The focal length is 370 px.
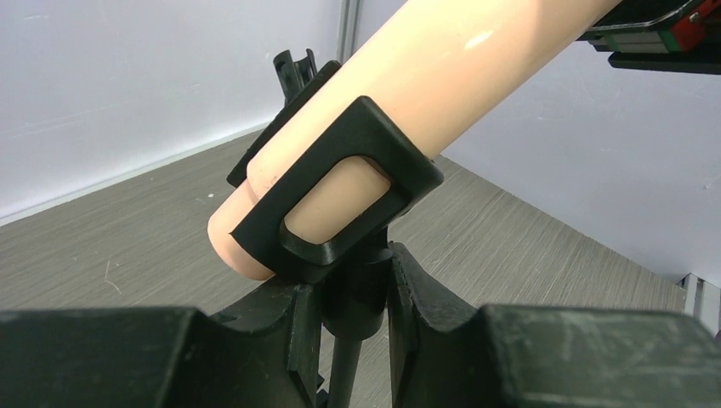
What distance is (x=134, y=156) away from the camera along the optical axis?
56.7 cm

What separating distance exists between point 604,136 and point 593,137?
0.01m

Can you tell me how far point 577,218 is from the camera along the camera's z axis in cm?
62.1

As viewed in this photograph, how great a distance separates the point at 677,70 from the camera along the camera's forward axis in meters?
0.10

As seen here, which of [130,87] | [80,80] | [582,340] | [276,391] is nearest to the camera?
[582,340]

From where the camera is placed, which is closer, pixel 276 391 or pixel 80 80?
pixel 276 391

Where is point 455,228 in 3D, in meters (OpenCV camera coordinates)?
(0.146, 0.034, 0.564)

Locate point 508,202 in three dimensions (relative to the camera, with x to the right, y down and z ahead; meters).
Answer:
(0.254, -0.006, 0.630)

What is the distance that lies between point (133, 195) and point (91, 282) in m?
0.15

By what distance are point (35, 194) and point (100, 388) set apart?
24.45 inches

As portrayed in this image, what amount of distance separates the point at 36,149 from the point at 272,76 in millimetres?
378

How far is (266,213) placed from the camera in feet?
0.29

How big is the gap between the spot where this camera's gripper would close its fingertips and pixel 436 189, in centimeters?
49.9

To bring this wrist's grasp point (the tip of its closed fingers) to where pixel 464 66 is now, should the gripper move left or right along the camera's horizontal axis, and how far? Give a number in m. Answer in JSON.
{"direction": "right", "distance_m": 0.025}

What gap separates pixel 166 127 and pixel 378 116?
60.3 centimetres

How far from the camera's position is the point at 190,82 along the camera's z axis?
22.64 inches

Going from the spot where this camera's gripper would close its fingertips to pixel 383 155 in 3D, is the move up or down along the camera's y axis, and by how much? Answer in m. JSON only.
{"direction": "up", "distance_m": 0.029}

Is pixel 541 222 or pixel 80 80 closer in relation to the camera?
pixel 80 80

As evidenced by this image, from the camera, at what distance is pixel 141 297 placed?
0.40 meters

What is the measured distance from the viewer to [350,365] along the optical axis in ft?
0.48

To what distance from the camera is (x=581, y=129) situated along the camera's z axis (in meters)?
0.56

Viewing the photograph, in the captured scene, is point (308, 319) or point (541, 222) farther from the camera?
point (541, 222)

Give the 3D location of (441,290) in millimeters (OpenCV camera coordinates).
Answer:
(21, 21, 94)

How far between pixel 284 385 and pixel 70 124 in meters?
0.57

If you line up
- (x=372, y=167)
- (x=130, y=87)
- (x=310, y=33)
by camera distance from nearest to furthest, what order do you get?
1. (x=372, y=167)
2. (x=130, y=87)
3. (x=310, y=33)

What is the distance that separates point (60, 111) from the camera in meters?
0.46

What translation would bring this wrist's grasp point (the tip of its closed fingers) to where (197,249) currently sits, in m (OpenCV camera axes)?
(-0.203, 0.037, 0.313)
